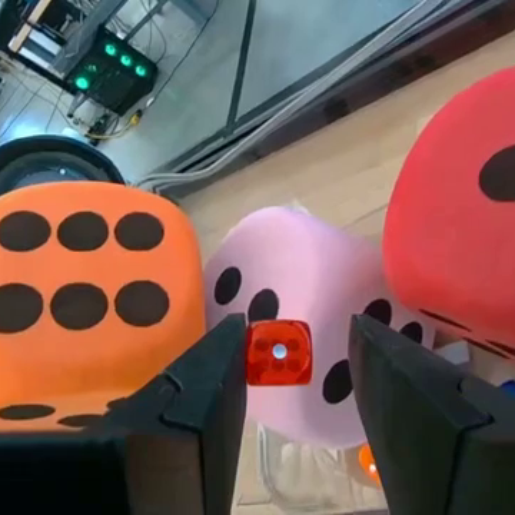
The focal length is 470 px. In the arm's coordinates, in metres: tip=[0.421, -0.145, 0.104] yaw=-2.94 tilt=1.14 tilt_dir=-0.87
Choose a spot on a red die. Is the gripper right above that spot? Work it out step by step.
Red die: pixel (279, 356)
Spot straight below the gripper: (303, 334)
Error right in the image: about 0.000 m
Error up in the image: about -0.007 m
Image right, in the arm's axes = (cos(yaw), sin(yaw)) = (cos(-2.94), sin(-2.94)) = (-0.980, -0.200)
Image up, in the arm's axes = (-sin(yaw), cos(yaw)) = (0.200, -0.980)
Move = error right * image right + error up * image up = 0.000 * (-0.980, -0.200) + (-0.007) * (0.200, -0.980) = (-0.001, 0.007) m
New position = tip + move = (0.421, -0.145) + (-0.001, 0.007) = (0.420, -0.138) m
Length of the move = sqrt((-0.001)^2 + 0.007^2) = 0.007 m
Lined up (within 0.02 m)? 0.007 < 0.02, so yes
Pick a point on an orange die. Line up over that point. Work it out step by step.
Orange die: pixel (76, 301)
Spot straight below the gripper: (303, 334)
Error right in the image: about -0.068 m
Error up in the image: about 0.023 m
Image right, in the arm's axes = (cos(yaw), sin(yaw)) = (cos(-2.94), sin(-2.94)) = (-0.980, -0.200)
Image up, in the arm's axes = (-sin(yaw), cos(yaw)) = (0.200, -0.980)
Move = error right * image right + error up * image up = -0.068 * (-0.980, -0.200) + 0.023 * (0.200, -0.980) = (0.071, -0.009) m
New position = tip + move = (0.421, -0.145) + (0.071, -0.009) = (0.492, -0.154) m
Length of the move = sqrt(0.071^2 + (-0.009)^2) = 0.072 m
Already lined up (within 0.02 m)? 0.072 >= 0.02, so no
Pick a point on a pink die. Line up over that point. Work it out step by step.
Pink die: pixel (292, 271)
Spot straight below the gripper: (303, 334)
Error right in the image: about -0.032 m
Error up in the image: about 0.044 m
Image right, in the arm's axes = (cos(yaw), sin(yaw)) = (cos(-2.94), sin(-2.94)) = (-0.980, -0.200)
Image up, in the arm's axes = (-sin(yaw), cos(yaw)) = (0.200, -0.980)
Move = error right * image right + error up * image up = -0.032 * (-0.980, -0.200) + 0.044 * (0.200, -0.980) = (0.040, -0.037) m
New position = tip + move = (0.421, -0.145) + (0.040, -0.037) = (0.461, -0.182) m
Length of the move = sqrt(0.040^2 + (-0.037)^2) = 0.054 m
Already lined up (within 0.02 m)? 0.054 >= 0.02, so no
